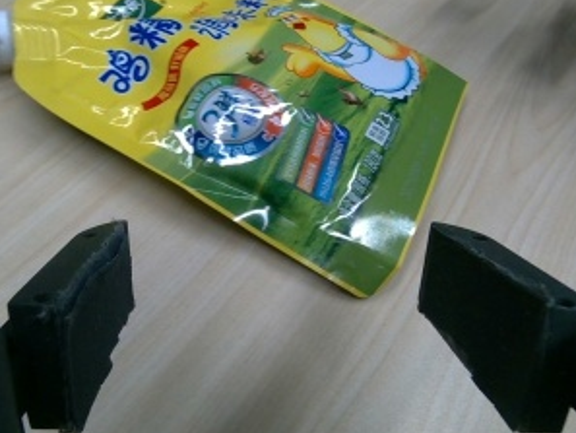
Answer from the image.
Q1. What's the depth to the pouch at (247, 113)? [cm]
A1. 16.0

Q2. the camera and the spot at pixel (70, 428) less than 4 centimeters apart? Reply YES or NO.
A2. NO

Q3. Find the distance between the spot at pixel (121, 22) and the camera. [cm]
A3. 18.3

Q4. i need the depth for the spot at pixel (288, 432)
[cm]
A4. 12.2

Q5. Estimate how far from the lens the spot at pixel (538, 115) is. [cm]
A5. 23.0

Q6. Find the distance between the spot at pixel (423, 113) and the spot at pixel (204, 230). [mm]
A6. 105

